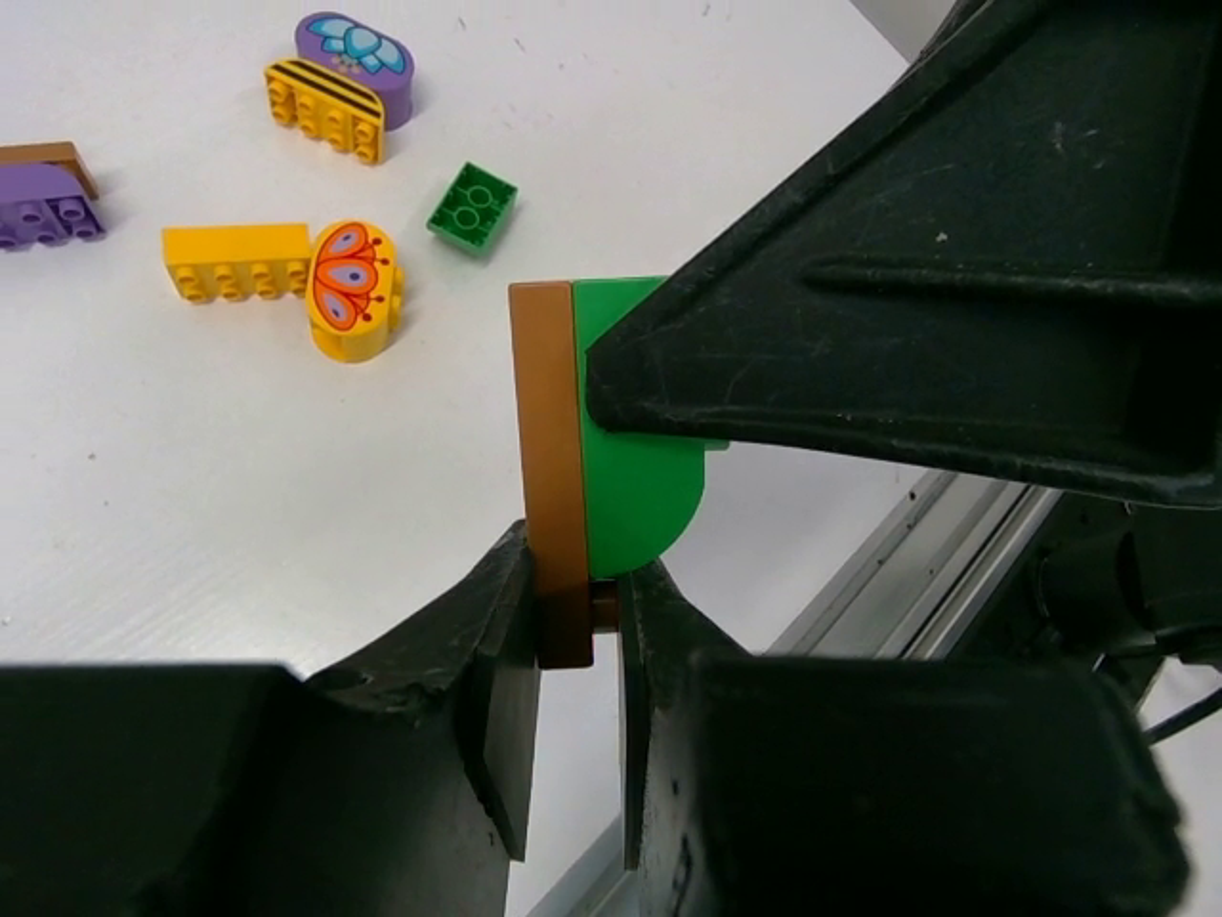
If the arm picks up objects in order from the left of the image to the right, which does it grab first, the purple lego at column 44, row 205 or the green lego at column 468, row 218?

the purple lego

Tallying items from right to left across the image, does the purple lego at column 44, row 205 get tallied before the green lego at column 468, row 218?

no

